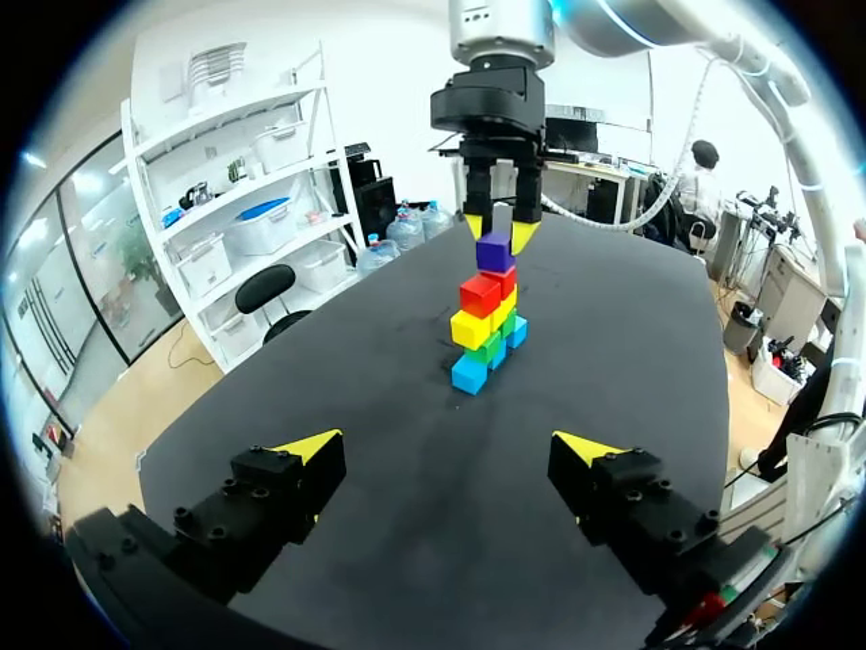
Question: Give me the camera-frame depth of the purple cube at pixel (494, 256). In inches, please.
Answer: approximately 10.3 inches

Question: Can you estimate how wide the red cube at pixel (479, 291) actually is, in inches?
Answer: approximately 1.7 inches

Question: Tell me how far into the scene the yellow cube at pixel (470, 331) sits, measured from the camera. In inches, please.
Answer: approximately 11.2 inches

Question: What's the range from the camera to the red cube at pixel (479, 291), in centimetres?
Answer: approximately 27.5 centimetres

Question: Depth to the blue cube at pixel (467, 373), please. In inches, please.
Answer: approximately 12.3 inches

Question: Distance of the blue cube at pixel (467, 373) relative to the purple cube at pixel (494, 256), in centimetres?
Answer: approximately 12.9 centimetres

